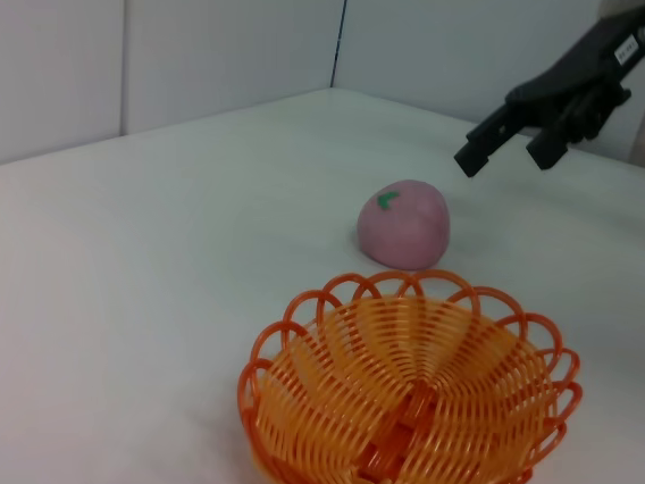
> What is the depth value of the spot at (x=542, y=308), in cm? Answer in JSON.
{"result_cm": 43.4}
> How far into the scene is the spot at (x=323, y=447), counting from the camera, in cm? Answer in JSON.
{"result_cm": 27.7}
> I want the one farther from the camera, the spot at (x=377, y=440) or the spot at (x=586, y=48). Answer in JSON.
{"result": "spot at (x=586, y=48)"}
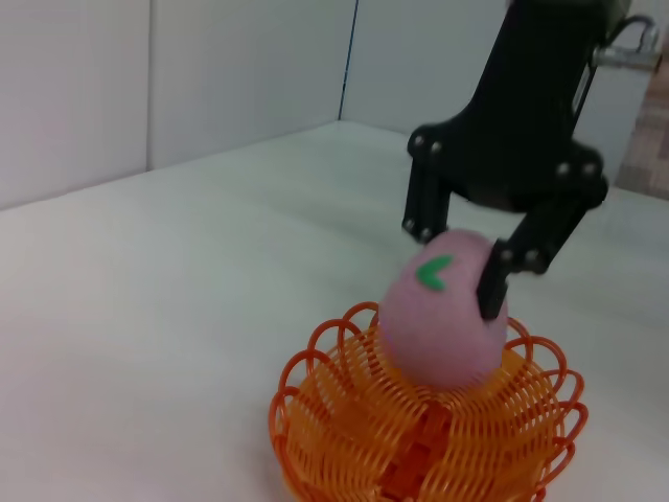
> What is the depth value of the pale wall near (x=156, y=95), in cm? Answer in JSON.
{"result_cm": 57.9}
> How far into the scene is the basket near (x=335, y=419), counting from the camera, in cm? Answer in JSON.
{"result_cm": 29.0}
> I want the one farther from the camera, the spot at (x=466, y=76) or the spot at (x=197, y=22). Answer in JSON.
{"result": "spot at (x=466, y=76)"}
